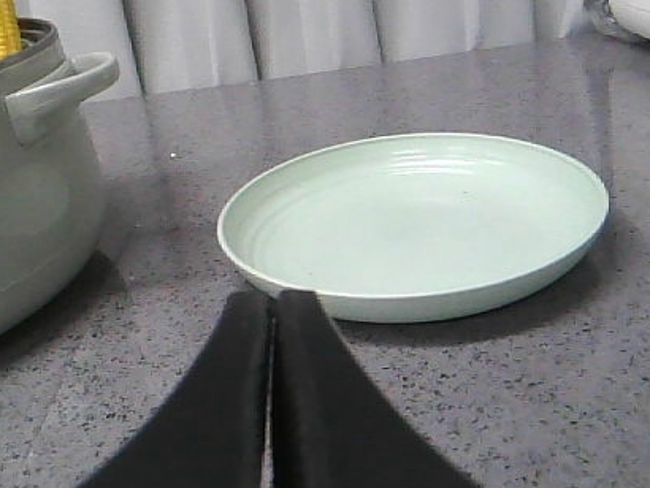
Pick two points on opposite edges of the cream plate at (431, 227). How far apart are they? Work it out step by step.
Physical size ≈ 18.7 cm
Edges: (217, 227), (600, 227)
Size in pixels = 600 - 217 = 383 px
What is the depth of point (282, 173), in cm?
48.2
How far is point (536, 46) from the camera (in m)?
0.777
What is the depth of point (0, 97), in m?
0.355
